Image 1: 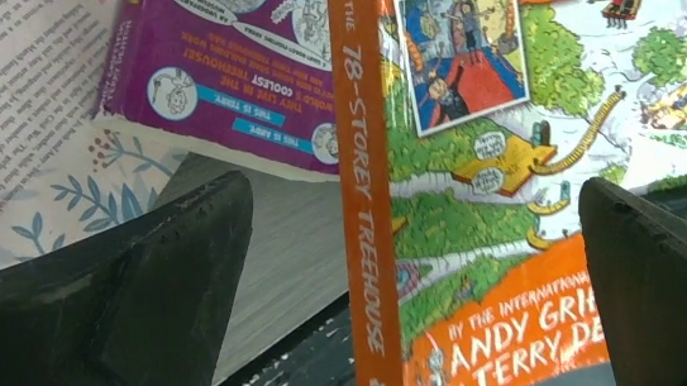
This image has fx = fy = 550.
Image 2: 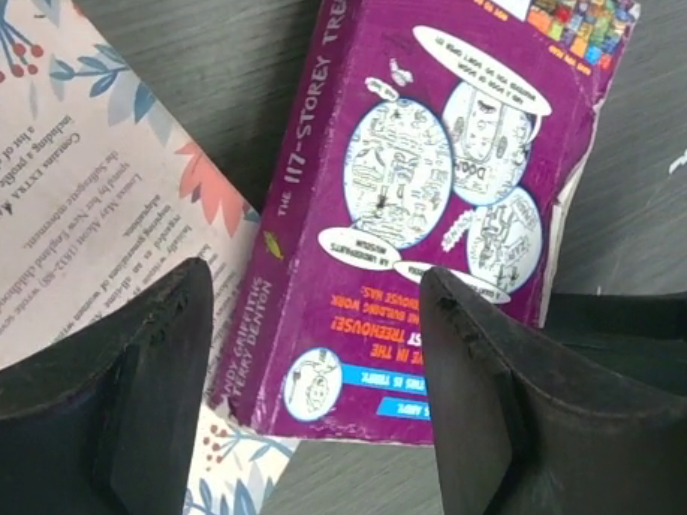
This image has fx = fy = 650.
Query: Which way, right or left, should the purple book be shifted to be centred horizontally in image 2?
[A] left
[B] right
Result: [A] left
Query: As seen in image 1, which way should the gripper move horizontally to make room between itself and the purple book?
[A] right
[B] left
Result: [A] right
